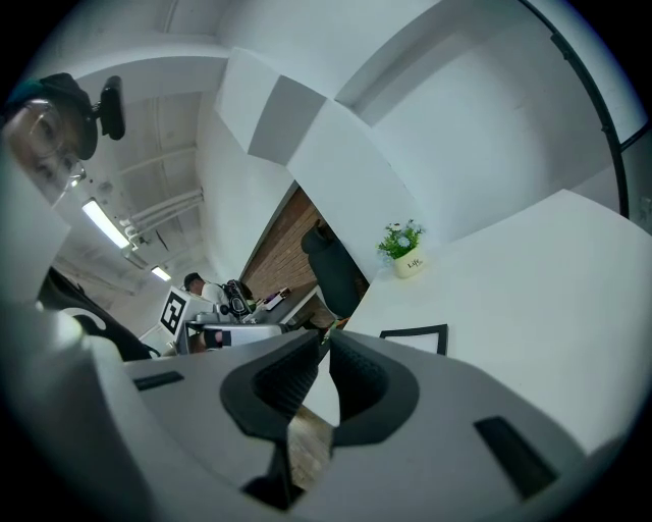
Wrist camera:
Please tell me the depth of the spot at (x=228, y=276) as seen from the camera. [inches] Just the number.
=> 137.8
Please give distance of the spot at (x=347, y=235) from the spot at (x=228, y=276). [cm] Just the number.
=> 379.8
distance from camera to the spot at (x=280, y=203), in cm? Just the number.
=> 105.7
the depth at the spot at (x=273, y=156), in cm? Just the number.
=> 69.4
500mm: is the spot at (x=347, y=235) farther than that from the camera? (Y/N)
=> Y.
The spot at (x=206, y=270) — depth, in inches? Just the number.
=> 169.0
